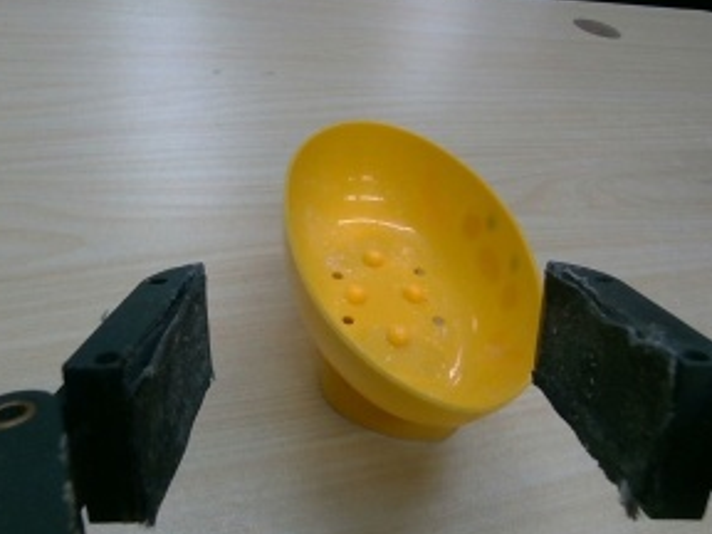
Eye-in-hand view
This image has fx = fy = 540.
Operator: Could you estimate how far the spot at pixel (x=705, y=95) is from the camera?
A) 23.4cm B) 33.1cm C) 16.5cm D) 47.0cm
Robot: D)
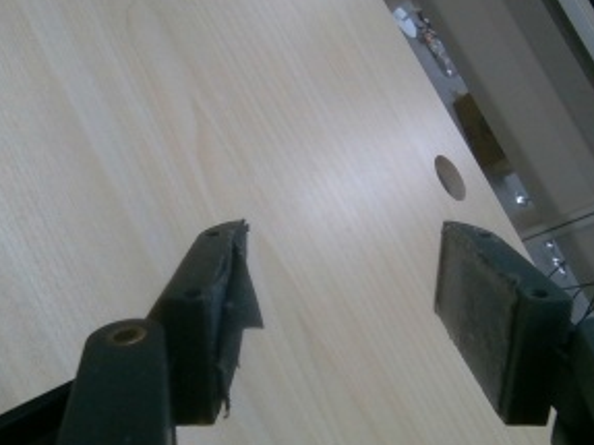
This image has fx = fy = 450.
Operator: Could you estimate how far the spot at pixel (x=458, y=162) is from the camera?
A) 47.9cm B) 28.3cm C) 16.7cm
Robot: A)
